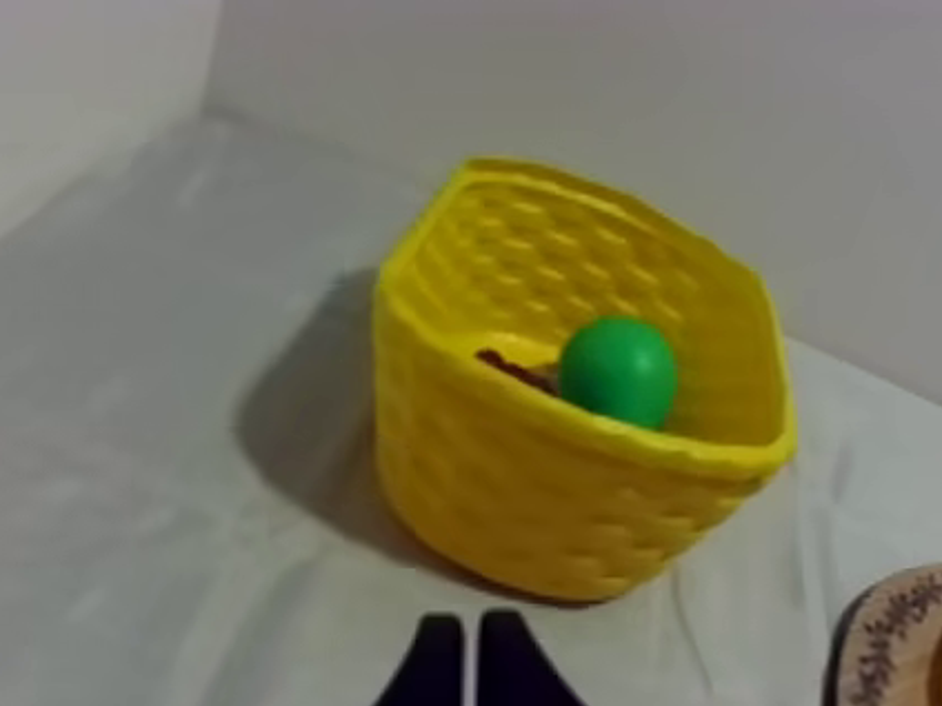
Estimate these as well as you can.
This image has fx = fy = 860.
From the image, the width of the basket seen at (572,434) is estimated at 17 centimetres.
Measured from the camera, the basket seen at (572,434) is 31 centimetres away.
